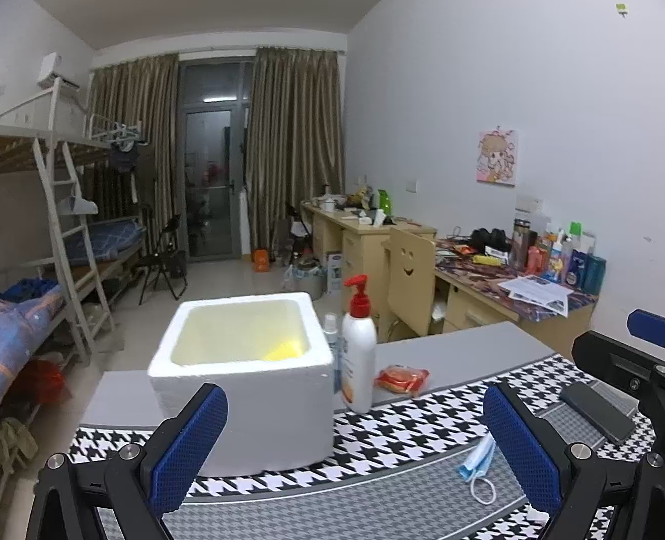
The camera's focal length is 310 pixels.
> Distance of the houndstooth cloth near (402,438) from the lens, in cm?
Its depth is about 36.2 cm.
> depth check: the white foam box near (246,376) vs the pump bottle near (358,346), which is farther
Probably the pump bottle.
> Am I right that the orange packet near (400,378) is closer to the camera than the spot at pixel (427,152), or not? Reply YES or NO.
YES
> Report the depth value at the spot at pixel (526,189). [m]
Around 1.270 m.
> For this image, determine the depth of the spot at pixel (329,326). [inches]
Maybe 17.3 in.
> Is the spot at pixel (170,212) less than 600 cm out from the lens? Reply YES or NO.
YES
